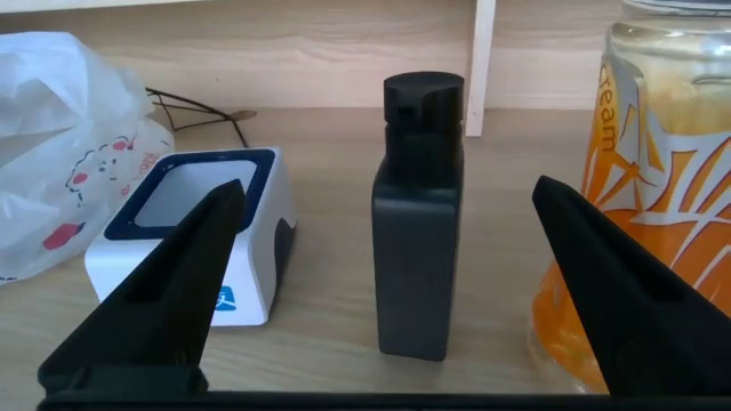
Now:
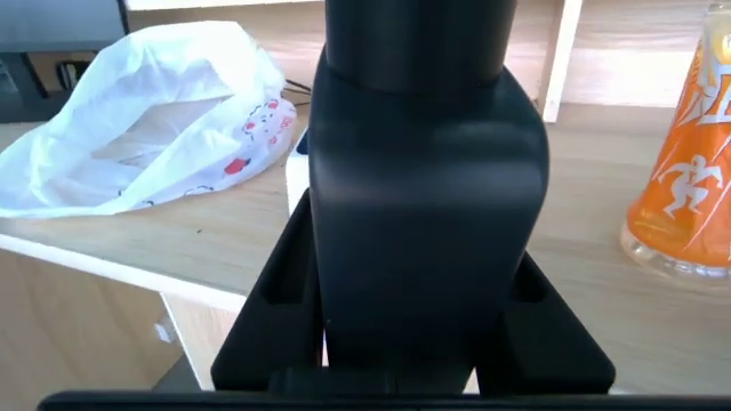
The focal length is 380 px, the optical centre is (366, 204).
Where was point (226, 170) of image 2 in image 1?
[46, 244]
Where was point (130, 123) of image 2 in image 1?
out of view
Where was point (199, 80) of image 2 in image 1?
[45, 106]
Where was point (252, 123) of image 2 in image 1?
[84, 175]
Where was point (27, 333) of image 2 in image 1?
out of view
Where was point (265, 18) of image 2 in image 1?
[136, 22]
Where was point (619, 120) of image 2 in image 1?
[546, 130]
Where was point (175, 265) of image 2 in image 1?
out of view
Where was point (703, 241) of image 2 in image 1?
hidden
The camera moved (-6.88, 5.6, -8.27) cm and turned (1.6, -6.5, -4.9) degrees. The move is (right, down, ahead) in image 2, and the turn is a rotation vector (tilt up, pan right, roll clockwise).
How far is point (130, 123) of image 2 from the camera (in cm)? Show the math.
Match in image 1: out of view, so can't triangulate
Estimated depth ≈ 54.0 cm
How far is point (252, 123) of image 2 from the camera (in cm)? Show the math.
Match in image 1: (84, 175)
Lens distortion: small
Without the rotation = (84, 175) rotated by (-1.6, 6.5, 4.9) degrees = (149, 167)
Shift in x = 149 - 252 = -103 px
Pixels from centre = 149 - 366 = -217 px
Depth = (focal length * move right - pixels from centre * move ahead) / shift = (380 * (-6.88) - (-217) * (-8.27)) / (-103) = (-2614.4 - 1794.59) / (-103) = -4408.99 / (-103) = 42.8 cm
